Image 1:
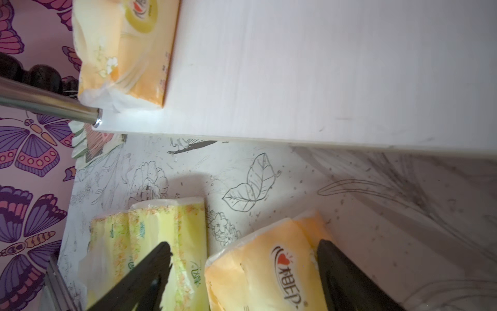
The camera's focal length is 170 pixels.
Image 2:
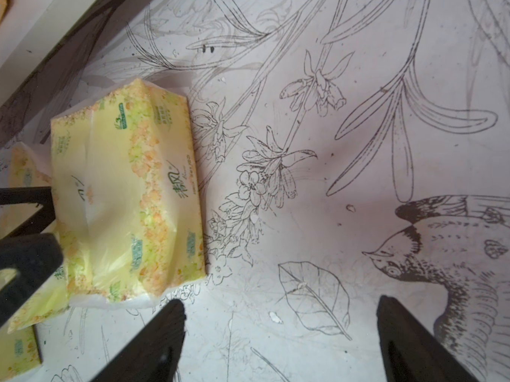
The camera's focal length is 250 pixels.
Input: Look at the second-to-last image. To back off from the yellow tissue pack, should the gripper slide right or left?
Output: Right.
